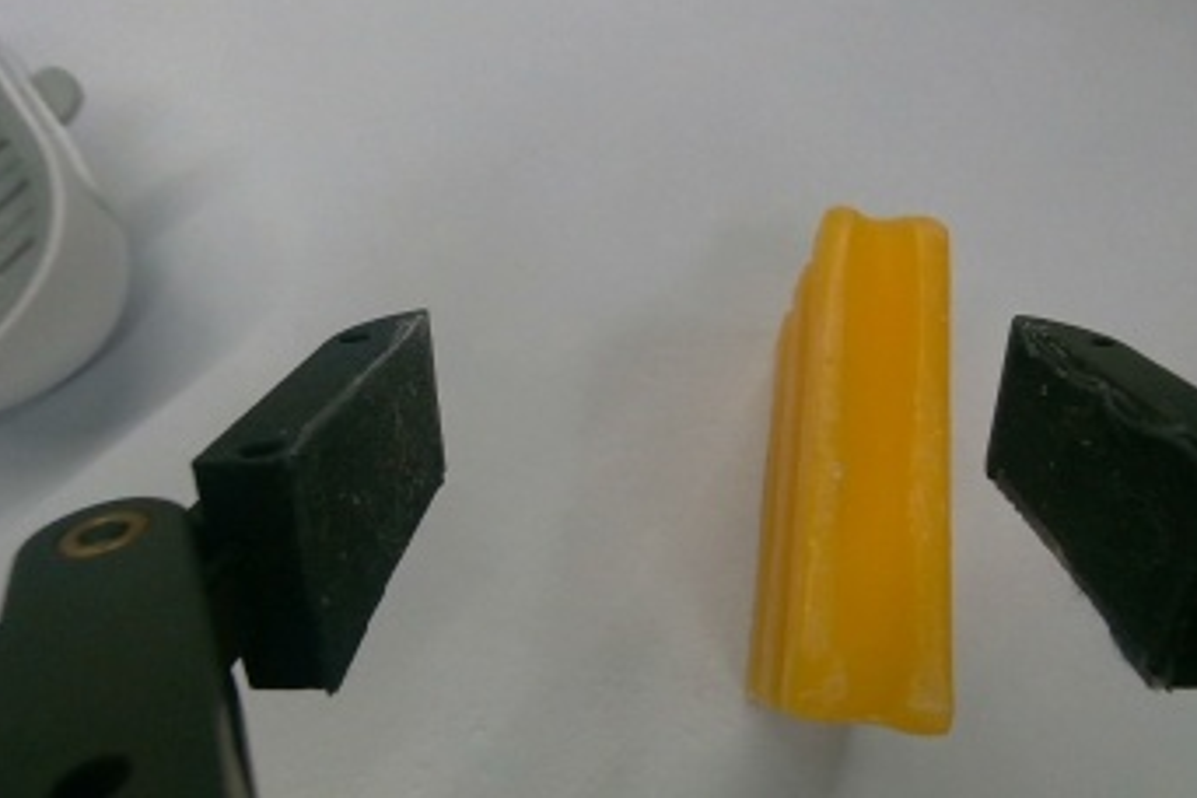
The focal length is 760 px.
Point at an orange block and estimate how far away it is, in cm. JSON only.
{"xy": [852, 638], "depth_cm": 14.1}
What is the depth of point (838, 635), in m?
0.14
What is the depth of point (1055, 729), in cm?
19.6
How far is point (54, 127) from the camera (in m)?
0.20
